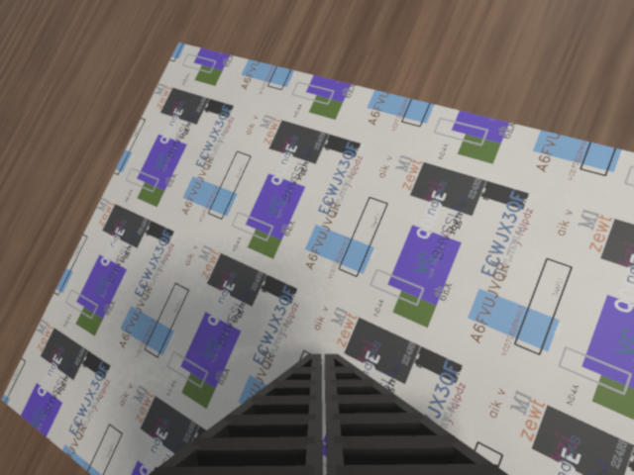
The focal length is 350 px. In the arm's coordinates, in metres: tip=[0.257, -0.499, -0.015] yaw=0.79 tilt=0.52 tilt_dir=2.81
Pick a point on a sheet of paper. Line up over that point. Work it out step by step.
Sheet of paper: pixel (346, 261)
Going straight down, the gripper lands at: (337, 352)
Offset right in the image ~ 0.004 m
Offset up in the image ~ 0.037 m
Image right, in the arm's axes = (cos(yaw), sin(yaw)) = (cos(0.79), sin(0.79)) = (0.704, 0.710)
Image up, in the arm's axes = (-sin(yaw), cos(yaw)) = (-0.710, 0.704)
Move = offset right * image right + offset up * image up = 0.004 * (0.704, 0.710) + 0.037 * (-0.710, 0.704) = (-0.023, 0.029) m
Target = tip + move = (0.257, -0.499) + (-0.023, 0.029) = (0.234, -0.470) m
Distance to move = sqrt((-0.023)**2 + 0.029**2) = 0.037 m
Lined up before the move (within 0.02 m)? 0.037 >= 0.02, so no
